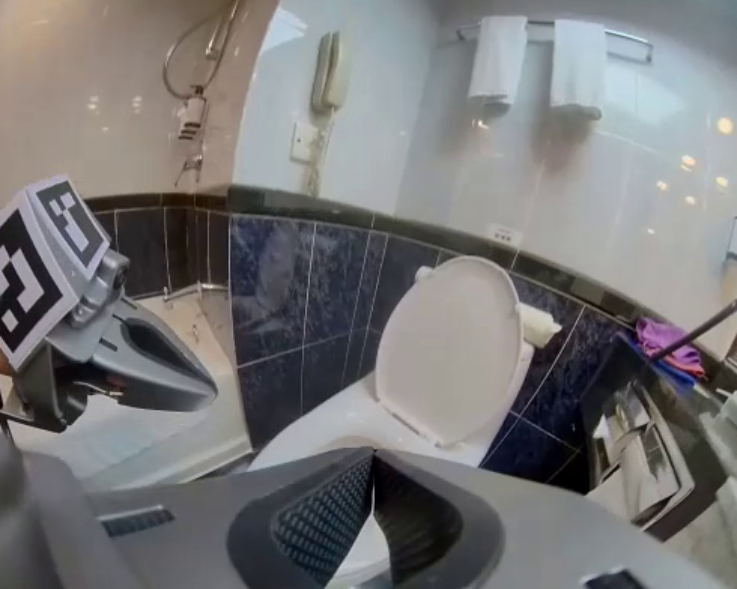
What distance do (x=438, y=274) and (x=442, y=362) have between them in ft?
0.727

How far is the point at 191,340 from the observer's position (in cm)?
80.7

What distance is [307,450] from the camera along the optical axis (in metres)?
0.433

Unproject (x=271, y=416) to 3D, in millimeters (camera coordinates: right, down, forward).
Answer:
(-373, 450, 739)

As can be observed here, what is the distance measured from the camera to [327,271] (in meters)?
0.729

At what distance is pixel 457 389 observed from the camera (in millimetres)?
486

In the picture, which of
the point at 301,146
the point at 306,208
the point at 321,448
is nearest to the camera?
the point at 321,448

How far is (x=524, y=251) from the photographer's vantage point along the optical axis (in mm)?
576

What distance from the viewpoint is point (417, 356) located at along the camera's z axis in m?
0.565

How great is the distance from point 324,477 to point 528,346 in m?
0.601

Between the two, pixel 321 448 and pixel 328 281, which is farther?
pixel 328 281

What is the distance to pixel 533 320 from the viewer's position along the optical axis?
0.496 meters

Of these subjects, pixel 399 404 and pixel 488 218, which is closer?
pixel 399 404

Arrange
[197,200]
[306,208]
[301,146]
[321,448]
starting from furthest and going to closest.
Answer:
[197,200], [306,208], [301,146], [321,448]

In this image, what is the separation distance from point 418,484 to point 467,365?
18.96 inches

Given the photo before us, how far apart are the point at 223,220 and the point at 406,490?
0.613 meters

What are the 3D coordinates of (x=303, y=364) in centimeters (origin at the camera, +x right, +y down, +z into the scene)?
(-24.1, 25.0, 78.3)

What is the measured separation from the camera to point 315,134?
20.47 inches

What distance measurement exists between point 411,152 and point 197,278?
0.965 m

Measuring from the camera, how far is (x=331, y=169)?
60.7 cm

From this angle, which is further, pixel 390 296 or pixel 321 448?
pixel 390 296

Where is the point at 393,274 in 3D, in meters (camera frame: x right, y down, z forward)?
(0.097, -0.081, 0.895)

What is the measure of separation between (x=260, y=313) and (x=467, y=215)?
680 millimetres
